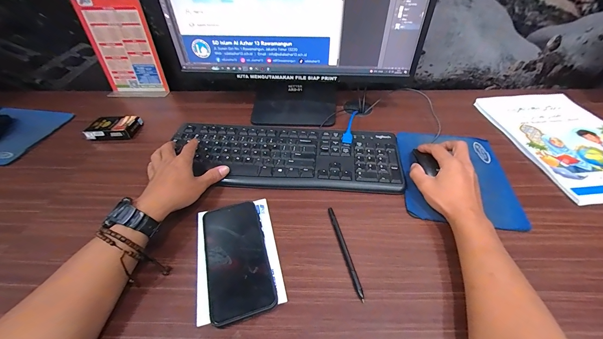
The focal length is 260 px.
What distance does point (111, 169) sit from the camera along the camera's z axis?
50.1cm

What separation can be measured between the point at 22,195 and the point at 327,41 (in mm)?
622

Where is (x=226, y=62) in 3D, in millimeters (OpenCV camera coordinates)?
(-158, -226, 552)

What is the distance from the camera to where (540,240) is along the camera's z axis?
37.0cm

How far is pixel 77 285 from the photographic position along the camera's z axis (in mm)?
285

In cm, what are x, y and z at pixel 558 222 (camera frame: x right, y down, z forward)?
(38.4, 7.9, 39.1)

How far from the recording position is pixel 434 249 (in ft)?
1.20

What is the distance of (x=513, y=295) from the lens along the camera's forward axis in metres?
0.27

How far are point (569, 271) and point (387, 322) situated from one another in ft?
0.83

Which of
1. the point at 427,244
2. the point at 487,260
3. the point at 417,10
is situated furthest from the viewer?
the point at 417,10

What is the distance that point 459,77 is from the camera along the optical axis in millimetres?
680

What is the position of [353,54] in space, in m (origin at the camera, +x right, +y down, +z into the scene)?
(0.104, -0.230, 0.521)

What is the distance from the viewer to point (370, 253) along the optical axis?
36.7cm

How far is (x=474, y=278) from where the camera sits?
0.30 meters

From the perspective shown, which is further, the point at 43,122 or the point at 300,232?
the point at 43,122

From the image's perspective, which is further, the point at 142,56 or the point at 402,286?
the point at 142,56

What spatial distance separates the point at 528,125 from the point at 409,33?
32.4cm

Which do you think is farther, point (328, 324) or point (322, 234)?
point (322, 234)

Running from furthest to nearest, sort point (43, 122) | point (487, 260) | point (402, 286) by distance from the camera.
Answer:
point (43, 122), point (402, 286), point (487, 260)

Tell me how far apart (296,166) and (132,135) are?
0.38 meters

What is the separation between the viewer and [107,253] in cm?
30.4

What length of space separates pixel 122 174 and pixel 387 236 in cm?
48.2

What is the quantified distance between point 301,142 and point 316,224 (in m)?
0.17
